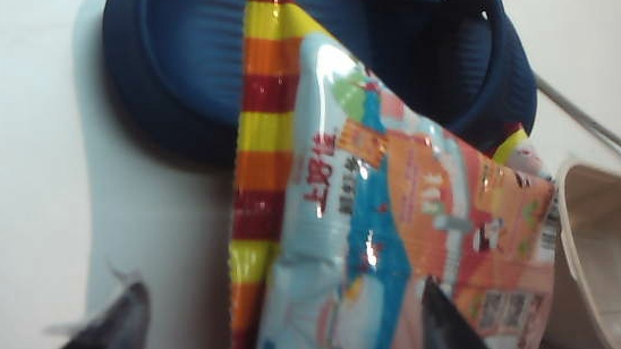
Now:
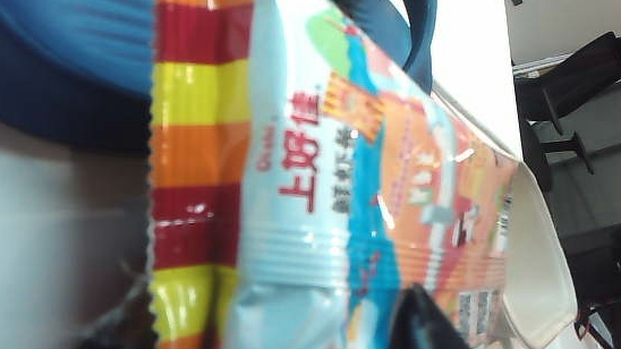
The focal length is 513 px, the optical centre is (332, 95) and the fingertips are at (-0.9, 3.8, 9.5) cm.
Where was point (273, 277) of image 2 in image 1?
[297, 250]
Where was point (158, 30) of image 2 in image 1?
[243, 91]
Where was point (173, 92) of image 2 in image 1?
[250, 130]
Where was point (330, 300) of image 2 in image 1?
[332, 268]
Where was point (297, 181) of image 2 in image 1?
[315, 191]
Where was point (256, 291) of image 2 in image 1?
[288, 258]
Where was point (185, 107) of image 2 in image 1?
[257, 140]
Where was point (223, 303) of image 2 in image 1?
[271, 264]
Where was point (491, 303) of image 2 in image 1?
[530, 305]
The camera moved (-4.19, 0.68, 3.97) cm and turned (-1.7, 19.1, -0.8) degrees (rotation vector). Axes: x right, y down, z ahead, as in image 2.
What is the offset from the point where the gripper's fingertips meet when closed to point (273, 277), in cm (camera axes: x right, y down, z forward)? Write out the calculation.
Same point in image 1: (297, 250)
Lens distortion: small
Without the rotation = (297, 250) rotated by (1.7, -19.1, 0.8) degrees = (113, 244)
Shift in x = 113 - 273 = -160 px
Pixels from centre = 113 - 332 = -219 px
Depth = (focal length * move right - pixels from centre * move ahead) / shift = (513 * (-4.19) - (-219) * 3.97) / (-160) = (-2149.47 - (-869.43)) / (-160) = -1280.04 / (-160) = 8.0 cm
Right of the camera = (x - centre x) * depth / focal length = (273 - 332) * 8.0 / 513 = -0.9 cm
Down from the camera = (y - centre y) * depth / focal length = (277 - 95) * 8.0 / 513 = 2.8 cm
From the fingertips = (right, down, depth) - fingertips = (-0.9, 2.8, 8.0) - (-0.9, 3.8, 9.5) = (0.0, -1.0, -1.5) cm
Is that point where the fingertips would close? maybe
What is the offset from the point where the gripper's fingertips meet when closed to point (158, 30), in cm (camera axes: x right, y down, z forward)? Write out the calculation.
Same point in image 1: (243, 91)
Lens distortion: small
Without the rotation = (243, 91) rotated by (1.7, -19.1, 0.8) degrees = (48, 71)
Shift in x = 48 - 158 = -110 px
Pixels from centre = 48 - 332 = -284 px
Depth = (focal length * move right - pixels from centre * move ahead) / shift = (513 * (-4.19) - (-284) * 3.97) / (-110) = (-2149.47 - (-1127.48)) / (-110) = -1021.99 / (-110) = 9.3 cm
Right of the camera = (x - centre x) * depth / focal length = (158 - 332) * 9.3 / 513 = -3.2 cm
Down from the camera = (y - centre y) * depth / focal length = (30 - 95) * 9.3 / 513 = -1.2 cm
From the fingertips = (right, down, depth) - fingertips = (-3.2, -1.2, 9.3) - (-0.9, 3.8, 9.5) = (-2.3, -5.0, -0.2) cm
Is that point where the fingertips would close? no
